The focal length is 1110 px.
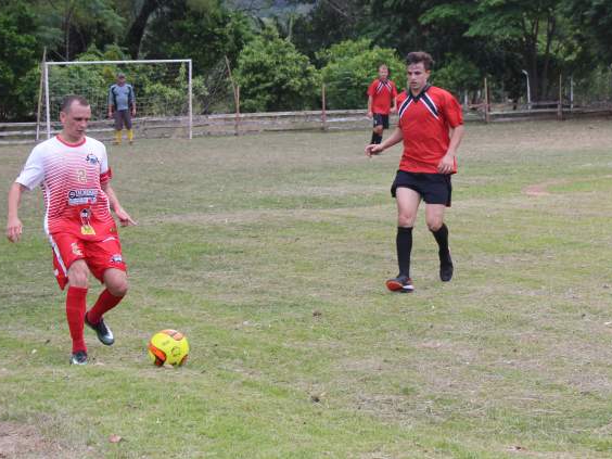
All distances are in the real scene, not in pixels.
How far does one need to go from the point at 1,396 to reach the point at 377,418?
221 centimetres

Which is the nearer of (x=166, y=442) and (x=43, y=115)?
(x=166, y=442)

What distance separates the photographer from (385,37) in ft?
149

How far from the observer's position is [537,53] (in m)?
47.3

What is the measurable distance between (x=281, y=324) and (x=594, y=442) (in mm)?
3283

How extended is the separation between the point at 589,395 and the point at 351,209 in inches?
364

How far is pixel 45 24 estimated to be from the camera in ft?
142

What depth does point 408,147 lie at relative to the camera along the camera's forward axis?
985 cm

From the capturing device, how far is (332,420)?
5934 millimetres

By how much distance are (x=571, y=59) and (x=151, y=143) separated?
22.0 meters

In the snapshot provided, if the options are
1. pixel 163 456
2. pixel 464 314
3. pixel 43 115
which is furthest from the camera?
pixel 43 115

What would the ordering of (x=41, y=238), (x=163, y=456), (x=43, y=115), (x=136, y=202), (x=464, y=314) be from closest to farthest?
(x=163, y=456) → (x=464, y=314) → (x=41, y=238) → (x=136, y=202) → (x=43, y=115)

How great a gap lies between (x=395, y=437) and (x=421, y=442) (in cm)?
15

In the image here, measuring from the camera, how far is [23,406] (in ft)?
20.4

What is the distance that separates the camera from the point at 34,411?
20.0 feet

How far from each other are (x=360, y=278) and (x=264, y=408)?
166 inches

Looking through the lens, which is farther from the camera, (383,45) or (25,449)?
(383,45)

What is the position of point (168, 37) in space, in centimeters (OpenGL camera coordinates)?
(-586, 821, -4733)

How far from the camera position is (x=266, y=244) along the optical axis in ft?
40.6

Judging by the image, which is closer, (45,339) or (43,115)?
(45,339)

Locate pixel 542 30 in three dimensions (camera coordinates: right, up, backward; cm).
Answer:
(1055, 888, -4955)

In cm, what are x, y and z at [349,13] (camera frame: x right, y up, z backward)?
(209, 1027, -5269)

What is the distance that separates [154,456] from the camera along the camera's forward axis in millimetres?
5350
